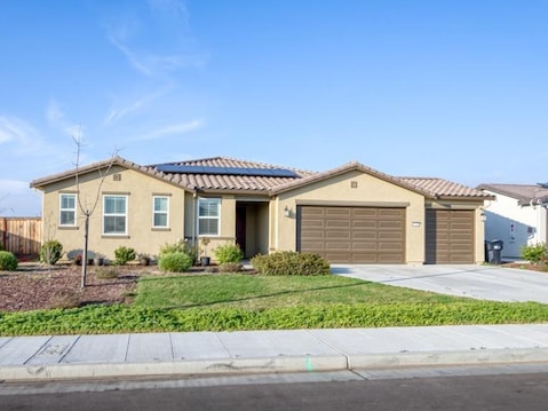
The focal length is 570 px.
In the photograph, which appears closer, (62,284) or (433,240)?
(62,284)

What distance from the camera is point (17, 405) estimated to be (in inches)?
236

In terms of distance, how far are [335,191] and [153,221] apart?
23.8 feet

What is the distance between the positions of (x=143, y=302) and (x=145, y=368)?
461 cm

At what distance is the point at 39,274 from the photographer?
16.4 meters

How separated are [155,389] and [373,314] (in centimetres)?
535

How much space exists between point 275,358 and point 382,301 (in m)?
5.50

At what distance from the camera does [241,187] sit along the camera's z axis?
73.3 ft

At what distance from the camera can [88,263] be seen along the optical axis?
783 inches

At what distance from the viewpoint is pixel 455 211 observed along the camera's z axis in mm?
24324

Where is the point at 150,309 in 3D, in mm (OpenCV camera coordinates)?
(-2387, 2012, 10864)

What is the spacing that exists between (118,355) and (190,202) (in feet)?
47.7

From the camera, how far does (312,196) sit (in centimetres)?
2249

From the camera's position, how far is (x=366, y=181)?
23131 millimetres

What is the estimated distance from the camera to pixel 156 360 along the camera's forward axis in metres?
7.54

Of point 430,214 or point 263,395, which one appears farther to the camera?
point 430,214

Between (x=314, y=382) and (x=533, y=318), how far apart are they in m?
5.80

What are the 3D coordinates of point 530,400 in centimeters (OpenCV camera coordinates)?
(290, 220, 642)

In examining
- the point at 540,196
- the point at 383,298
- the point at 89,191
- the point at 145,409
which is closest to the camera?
the point at 145,409

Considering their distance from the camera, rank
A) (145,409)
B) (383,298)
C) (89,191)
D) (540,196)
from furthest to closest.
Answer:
(540,196) > (89,191) > (383,298) > (145,409)

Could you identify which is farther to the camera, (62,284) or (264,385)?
(62,284)

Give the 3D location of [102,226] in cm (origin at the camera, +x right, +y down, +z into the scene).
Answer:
(-638, 77, 2090)

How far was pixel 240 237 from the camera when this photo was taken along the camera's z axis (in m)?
25.4
